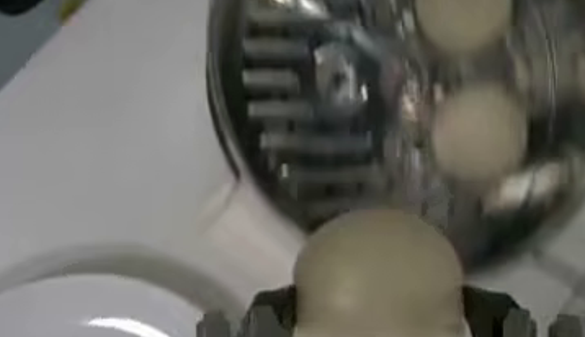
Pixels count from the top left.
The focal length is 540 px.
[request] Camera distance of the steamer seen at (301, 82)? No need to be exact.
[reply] Looks like 41cm.
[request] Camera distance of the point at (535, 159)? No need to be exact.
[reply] Looks like 39cm.
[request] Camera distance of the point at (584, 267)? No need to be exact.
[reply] Looks like 59cm.
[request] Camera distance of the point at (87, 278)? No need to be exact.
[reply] Looks like 49cm.
